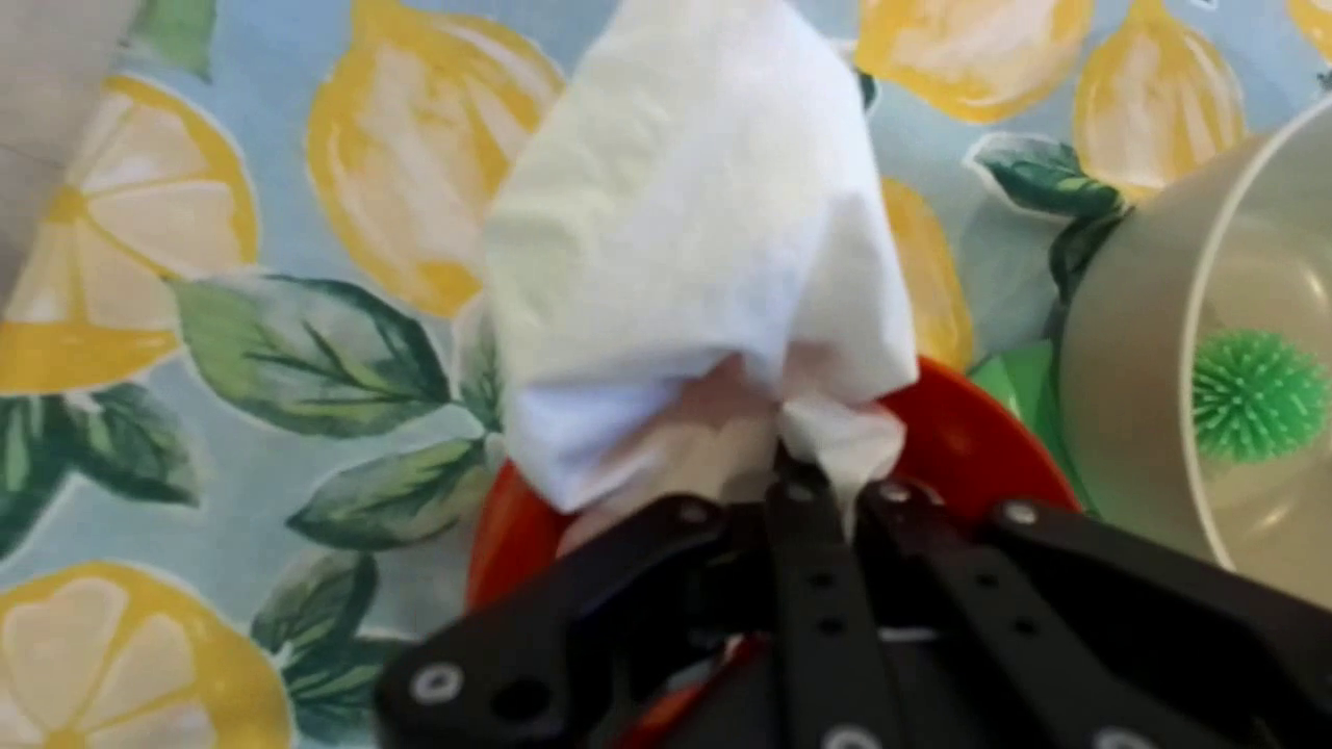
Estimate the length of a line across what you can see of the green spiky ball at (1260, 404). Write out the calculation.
Real size: about 3.6 cm
Endpoints: (1260, 331), (1260, 460)
Size in the image = 460 - 331 = 129 px
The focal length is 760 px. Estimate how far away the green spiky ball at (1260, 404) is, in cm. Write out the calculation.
Depth = focal length * real size / size in the image = 760 * 3.6 / 129 = 21.2 cm
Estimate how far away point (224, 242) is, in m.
0.17
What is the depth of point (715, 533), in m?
0.12
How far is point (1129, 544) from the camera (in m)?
0.11
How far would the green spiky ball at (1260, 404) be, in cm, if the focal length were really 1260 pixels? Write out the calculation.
Depth = focal length * real size / size in the image = 1260 * 3.6 / 129 = 35.2 cm
